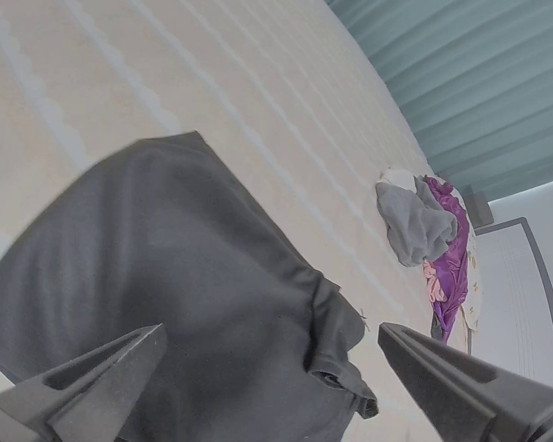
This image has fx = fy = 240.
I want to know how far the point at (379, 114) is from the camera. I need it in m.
0.678 m
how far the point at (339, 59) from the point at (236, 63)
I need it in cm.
47.9 cm
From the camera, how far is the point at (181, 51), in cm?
20.6 cm
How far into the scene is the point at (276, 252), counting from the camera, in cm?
20.3 cm
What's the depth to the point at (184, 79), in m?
0.201 m
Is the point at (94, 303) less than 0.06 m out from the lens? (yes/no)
no
